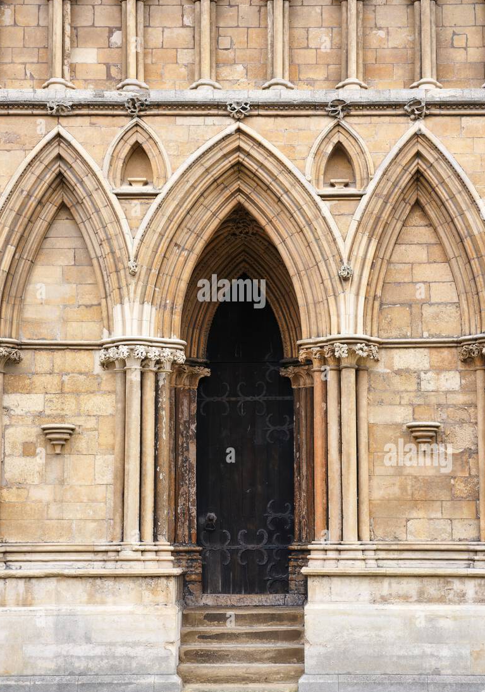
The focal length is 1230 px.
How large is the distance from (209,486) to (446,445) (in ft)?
10.8

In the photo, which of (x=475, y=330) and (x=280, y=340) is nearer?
(x=475, y=330)

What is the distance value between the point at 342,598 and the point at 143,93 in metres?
5.56

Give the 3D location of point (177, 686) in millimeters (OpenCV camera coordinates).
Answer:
(-633, 3311, 12041)

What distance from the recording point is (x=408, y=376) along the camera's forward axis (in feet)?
42.1

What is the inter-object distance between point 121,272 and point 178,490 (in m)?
2.76

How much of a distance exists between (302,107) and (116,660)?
5.92 metres

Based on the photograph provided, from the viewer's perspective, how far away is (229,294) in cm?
1492

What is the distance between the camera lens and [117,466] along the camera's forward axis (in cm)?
1257

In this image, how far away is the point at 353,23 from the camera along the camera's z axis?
13.0m

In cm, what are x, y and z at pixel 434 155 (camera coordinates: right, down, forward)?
(200, -199, 1284)

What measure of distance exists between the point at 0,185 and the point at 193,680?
17.7 ft

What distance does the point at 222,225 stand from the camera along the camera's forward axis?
14.1 m

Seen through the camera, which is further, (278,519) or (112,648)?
(278,519)

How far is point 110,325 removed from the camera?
12791mm

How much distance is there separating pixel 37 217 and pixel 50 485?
2.81 metres

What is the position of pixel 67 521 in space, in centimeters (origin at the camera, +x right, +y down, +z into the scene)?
(-178, 179, 1259)

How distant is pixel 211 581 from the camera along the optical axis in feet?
47.8

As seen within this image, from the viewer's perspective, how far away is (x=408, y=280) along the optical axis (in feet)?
42.6

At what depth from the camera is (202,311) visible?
14.5 metres
